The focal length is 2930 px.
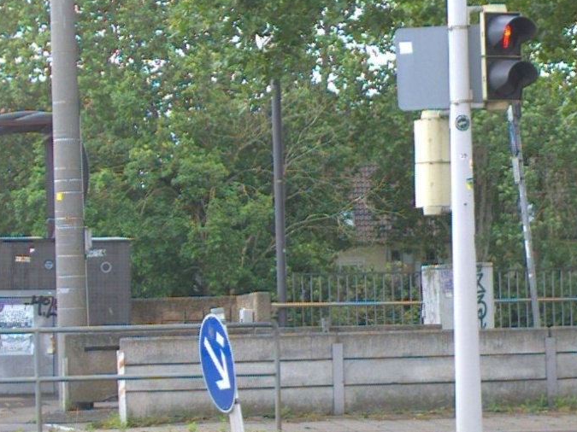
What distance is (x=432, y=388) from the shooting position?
28.3 m

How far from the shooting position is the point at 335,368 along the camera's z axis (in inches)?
1105

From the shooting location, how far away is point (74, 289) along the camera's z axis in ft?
114

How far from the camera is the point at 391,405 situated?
28.2 meters

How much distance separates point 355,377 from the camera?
28.1 meters

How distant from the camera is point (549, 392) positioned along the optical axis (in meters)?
28.4

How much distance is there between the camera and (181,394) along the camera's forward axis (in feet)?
91.1

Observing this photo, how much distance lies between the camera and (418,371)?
28.2 metres
